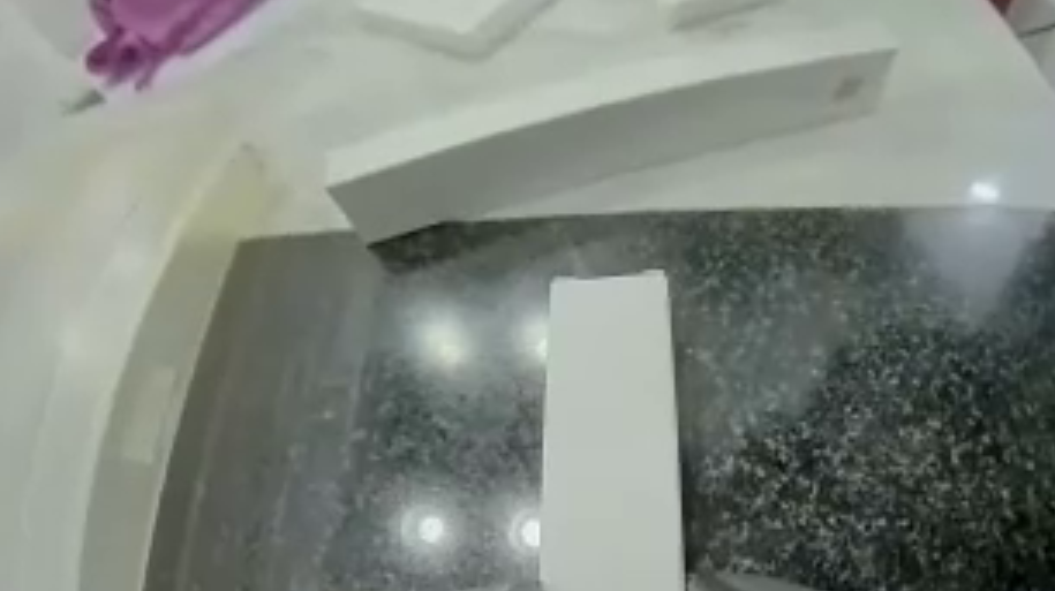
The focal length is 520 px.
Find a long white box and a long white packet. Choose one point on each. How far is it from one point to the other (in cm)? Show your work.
Long white box: pixel (607, 139), depth ≈ 15.5 cm
Long white packet: pixel (613, 585), depth ≈ 11.3 cm
Difference across the image ≈ 11.7 cm
Depth difference = 15.5 − 11.3 = 4.2 cm
Straight-line distance = √(difference across the image² + depth difference²) = √(11.7² + 4.2²) = 12.4 cm
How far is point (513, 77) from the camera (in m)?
0.19
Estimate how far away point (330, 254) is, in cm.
15.9
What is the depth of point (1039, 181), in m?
0.15
